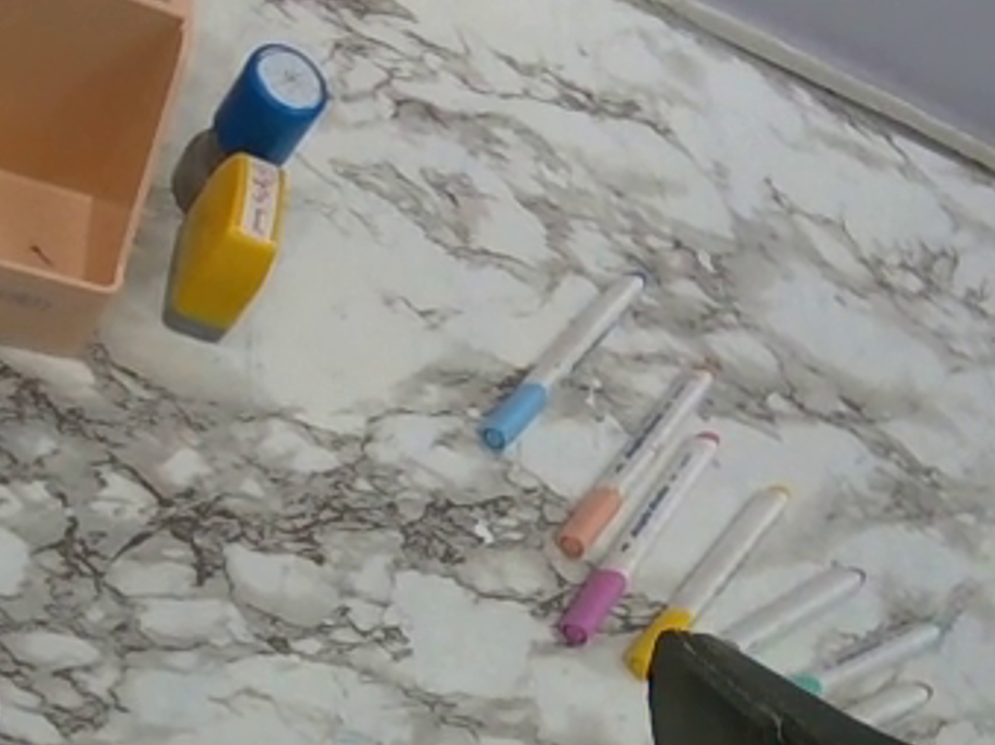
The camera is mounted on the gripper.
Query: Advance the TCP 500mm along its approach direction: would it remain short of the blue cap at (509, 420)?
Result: no
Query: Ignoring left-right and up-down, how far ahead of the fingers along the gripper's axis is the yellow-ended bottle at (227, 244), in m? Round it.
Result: 0.20m in the pointing direction.
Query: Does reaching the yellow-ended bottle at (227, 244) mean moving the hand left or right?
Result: Left, as far as I can tell.
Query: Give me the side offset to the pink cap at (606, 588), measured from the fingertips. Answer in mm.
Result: For the pink cap at (606, 588): 93mm to the right.
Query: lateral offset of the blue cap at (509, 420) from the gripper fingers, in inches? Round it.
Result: 2in to the right, approximately.
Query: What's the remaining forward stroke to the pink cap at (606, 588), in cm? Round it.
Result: That'd be 17cm.
